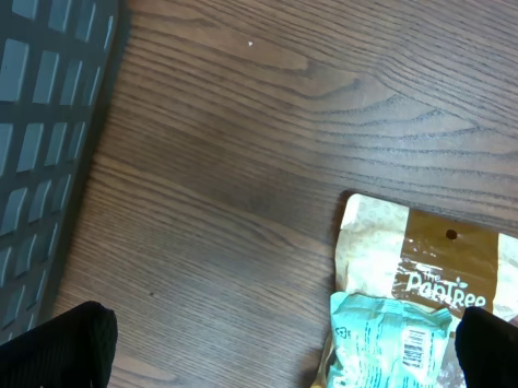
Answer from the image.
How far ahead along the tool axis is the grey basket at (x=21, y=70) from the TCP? Approximately 90 millimetres.
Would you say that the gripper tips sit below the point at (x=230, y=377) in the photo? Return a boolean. False.
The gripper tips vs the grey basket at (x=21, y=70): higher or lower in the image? The gripper tips are lower in the image.
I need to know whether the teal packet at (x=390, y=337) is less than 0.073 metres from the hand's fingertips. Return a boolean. false
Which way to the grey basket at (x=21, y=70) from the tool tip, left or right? Easy: left.
